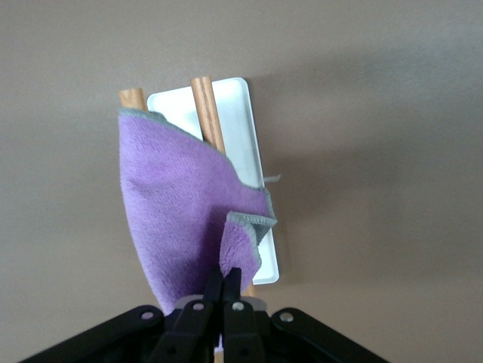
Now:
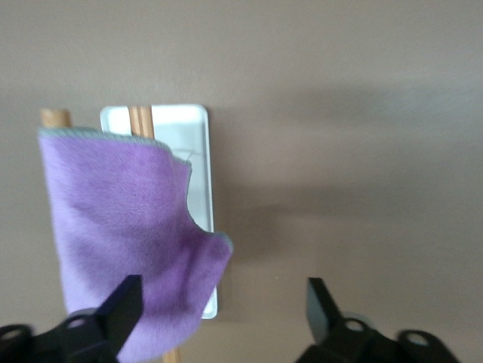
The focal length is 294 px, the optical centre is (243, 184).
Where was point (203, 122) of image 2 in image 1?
[244, 92]
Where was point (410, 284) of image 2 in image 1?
[463, 222]
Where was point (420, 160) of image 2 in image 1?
[462, 96]
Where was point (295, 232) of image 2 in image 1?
[344, 187]
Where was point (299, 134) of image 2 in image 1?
[337, 89]
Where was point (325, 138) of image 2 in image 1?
[364, 90]
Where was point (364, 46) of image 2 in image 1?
out of view
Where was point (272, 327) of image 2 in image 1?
[332, 283]
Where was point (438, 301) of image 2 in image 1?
out of view
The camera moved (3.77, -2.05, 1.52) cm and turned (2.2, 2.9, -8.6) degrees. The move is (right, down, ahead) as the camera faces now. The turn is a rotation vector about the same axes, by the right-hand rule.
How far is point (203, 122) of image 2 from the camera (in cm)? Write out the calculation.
In image 1: (244, 92)
Lens distortion: small
Corrected for the turn = (244, 92) rotated by (-2.2, -2.9, 8.6) degrees = (242, 104)
Disparity in x = 242 − 203 = 39 px
Pixels from centre = 242 − 243 = -1 px
Depth = (focal length × move right − pixels from centre × move ahead) / disparity = (294 × 3.77 − (-1) × 1.52) / 39 = (1108.38 − (-1.52)) / 39 = 1109.9 / 39 = 28.5 cm
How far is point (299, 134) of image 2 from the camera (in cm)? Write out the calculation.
In image 1: (337, 89)
Lens distortion: small
Corrected for the turn = (337, 89) rotated by (-2.2, -2.9, 8.6) degrees = (332, 116)
Disparity in x = 332 − 299 = 33 px
Pixels from centre = 332 − 243 = 89 px
Depth = (focal length × move right − pixels from centre × move ahead) / disparity = (294 × 3.77 − 89 × 1.52) / 33 = (1108.38 − 135.28) / 33 = 973.1 / 33 = 29.5 cm
